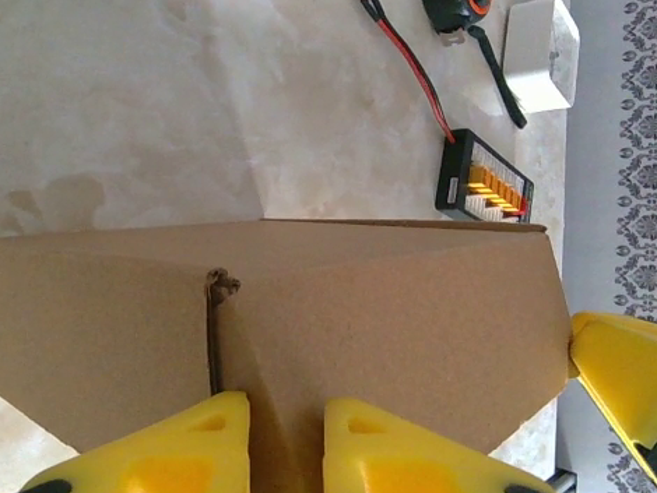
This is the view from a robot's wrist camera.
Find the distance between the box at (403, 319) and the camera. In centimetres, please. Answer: 12.6
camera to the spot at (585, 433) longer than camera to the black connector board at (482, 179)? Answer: Yes.
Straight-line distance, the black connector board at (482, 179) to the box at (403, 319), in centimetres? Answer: 34.3
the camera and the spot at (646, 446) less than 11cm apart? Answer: No.
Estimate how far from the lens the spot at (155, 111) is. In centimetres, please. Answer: 24.7
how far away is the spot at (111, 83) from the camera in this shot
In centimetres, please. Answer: 23.0
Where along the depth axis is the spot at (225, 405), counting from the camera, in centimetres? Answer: 8.5
